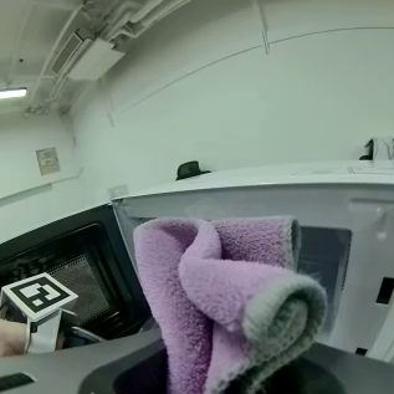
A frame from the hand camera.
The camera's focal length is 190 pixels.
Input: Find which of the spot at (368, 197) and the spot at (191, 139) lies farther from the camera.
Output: The spot at (191, 139).
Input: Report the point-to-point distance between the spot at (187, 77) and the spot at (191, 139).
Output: 0.76 m.
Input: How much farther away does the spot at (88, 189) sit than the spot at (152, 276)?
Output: 4.04 m.
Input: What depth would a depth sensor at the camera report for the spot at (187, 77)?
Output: 2.15 m.
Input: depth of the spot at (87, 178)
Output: 4.05 m.
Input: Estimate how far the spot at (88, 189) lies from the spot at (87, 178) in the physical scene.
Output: 0.26 m.
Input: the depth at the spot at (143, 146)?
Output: 2.76 m.
